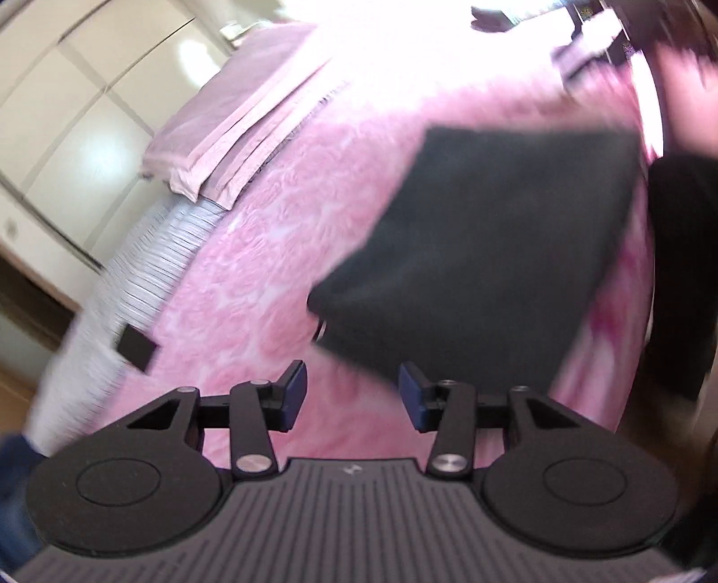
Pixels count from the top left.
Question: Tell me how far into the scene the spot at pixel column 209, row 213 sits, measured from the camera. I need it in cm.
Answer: 75.7 cm

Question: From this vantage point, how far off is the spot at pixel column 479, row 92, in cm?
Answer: 44.0 cm

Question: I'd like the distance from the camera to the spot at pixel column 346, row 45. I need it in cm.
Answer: 83.0 cm

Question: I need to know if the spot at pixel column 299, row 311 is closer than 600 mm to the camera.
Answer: yes

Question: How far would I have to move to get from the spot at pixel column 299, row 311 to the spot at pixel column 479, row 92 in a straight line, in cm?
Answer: 42.9 cm

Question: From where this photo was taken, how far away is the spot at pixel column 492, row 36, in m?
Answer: 0.566 m

